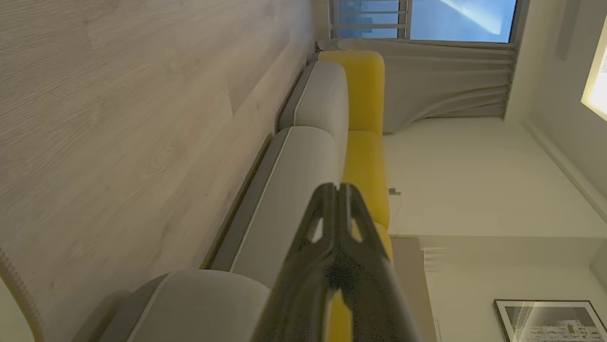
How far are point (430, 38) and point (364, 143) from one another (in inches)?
68.18

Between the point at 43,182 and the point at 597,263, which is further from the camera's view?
the point at 597,263

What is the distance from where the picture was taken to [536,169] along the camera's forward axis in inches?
122.14

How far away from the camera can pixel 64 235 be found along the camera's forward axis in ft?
2.174

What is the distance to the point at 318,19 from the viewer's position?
351.7 centimetres

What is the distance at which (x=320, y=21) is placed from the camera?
3527 millimetres

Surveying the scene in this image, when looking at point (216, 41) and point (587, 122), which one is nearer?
point (216, 41)

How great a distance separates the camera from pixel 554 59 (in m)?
3.489

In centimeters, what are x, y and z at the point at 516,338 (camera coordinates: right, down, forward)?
(127.6, 101.6, 211.4)

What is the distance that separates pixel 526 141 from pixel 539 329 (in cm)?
207.9

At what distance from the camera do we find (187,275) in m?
0.765

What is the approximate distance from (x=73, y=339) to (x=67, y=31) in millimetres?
531

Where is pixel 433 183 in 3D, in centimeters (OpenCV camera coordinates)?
(108.2, 10.6, 298.3)

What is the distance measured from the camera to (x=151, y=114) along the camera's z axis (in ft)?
2.967

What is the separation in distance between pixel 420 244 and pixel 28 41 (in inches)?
90.12

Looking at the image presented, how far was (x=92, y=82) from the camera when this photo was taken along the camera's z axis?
27.80 inches

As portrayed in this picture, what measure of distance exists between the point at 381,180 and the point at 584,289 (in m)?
1.599

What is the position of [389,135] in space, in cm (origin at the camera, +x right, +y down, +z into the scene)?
(88.6, -36.9, 373.3)

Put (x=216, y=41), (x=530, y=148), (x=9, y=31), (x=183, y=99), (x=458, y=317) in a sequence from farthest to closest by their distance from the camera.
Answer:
1. (x=530, y=148)
2. (x=458, y=317)
3. (x=216, y=41)
4. (x=183, y=99)
5. (x=9, y=31)

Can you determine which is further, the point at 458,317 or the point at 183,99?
the point at 458,317

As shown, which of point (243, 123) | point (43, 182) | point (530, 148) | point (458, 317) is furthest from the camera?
point (530, 148)

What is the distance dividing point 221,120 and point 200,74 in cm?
20.9

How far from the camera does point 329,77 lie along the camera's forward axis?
2.507 meters
